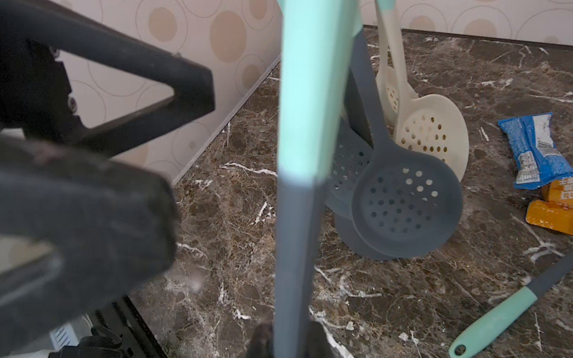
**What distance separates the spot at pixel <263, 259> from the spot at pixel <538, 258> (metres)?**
0.351

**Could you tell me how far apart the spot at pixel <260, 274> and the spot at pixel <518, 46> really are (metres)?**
0.556

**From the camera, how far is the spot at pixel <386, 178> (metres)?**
0.292

